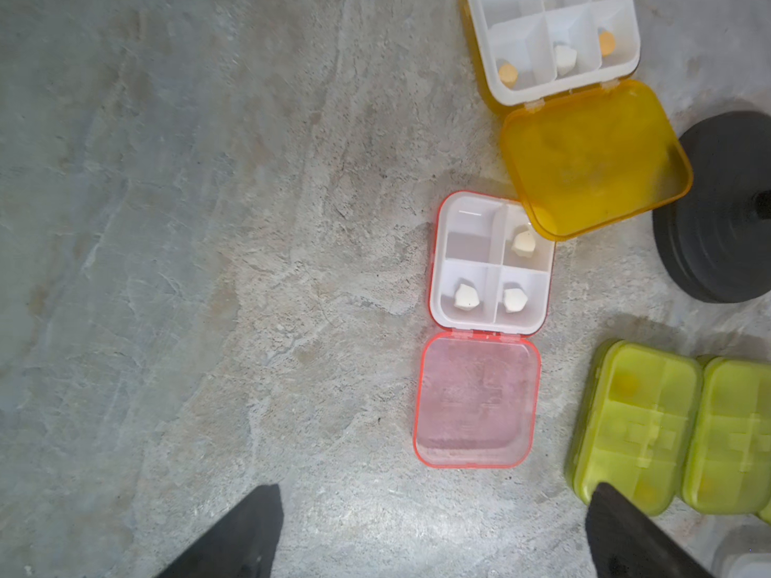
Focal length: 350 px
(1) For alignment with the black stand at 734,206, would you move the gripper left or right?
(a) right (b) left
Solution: (a) right
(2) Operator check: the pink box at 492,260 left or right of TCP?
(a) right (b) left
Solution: (a) right
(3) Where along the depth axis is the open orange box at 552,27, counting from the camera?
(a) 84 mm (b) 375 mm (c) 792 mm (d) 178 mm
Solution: (d) 178 mm
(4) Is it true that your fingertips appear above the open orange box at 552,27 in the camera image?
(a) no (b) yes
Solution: (a) no
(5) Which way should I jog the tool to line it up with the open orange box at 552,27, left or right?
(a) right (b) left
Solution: (a) right
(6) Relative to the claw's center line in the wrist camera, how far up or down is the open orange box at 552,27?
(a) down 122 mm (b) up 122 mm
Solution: (b) up 122 mm
